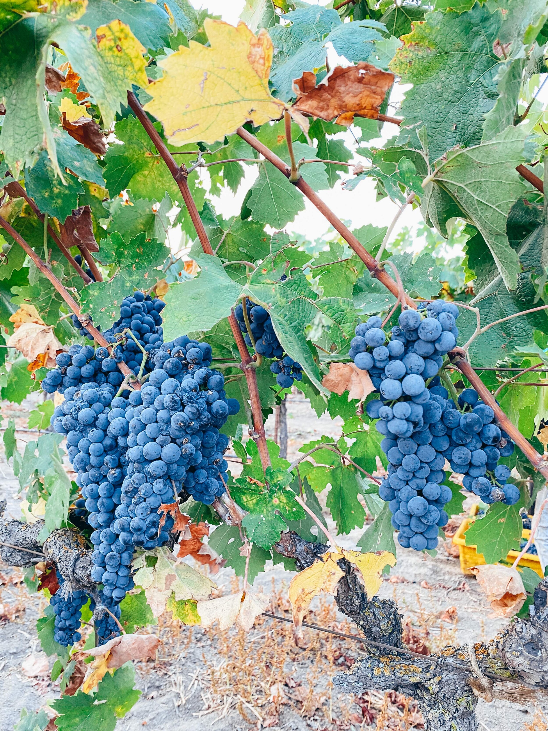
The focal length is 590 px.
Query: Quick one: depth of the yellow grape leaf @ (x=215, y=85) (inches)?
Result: 12.5
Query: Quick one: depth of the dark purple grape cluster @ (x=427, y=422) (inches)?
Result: 16.0
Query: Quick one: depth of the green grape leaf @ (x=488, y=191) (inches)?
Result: 15.6
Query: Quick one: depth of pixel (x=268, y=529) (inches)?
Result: 17.5
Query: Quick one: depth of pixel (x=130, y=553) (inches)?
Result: 18.6
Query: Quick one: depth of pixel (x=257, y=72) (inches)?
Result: 12.6
